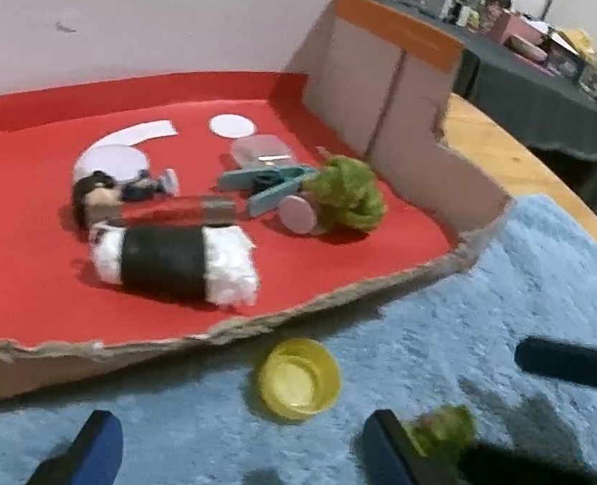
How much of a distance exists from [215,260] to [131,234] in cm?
3.6

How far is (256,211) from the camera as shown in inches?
8.97

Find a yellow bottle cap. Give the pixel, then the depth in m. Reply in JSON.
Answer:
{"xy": [299, 379], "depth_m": 0.158}

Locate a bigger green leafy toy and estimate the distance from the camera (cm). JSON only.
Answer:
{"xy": [346, 192], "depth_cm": 21.2}

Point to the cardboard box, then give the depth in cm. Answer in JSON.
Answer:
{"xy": [128, 46], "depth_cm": 26.0}

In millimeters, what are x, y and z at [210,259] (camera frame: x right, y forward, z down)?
(-34, 166, 6)

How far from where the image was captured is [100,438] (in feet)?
0.298

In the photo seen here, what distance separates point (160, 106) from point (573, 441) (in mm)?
337

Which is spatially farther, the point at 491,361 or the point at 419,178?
the point at 419,178

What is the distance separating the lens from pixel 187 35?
27.7 centimetres

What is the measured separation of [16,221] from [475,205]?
0.828 feet

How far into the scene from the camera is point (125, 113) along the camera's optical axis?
28.3 centimetres

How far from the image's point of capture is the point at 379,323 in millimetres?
199

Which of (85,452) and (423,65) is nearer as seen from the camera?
(85,452)

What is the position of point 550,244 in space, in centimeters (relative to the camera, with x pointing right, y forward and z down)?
(21.3, 32.7, -0.6)

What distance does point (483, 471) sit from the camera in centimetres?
11.9

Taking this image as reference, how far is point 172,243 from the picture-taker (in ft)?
0.552

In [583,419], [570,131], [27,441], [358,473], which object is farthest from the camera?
[570,131]

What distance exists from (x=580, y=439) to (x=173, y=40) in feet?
1.154

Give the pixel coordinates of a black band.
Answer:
(175,264)

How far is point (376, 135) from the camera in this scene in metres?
0.310

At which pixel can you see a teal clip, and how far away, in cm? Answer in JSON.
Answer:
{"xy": [264, 182], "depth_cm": 23.8}

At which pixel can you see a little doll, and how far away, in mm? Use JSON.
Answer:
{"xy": [100, 196], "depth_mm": 189}
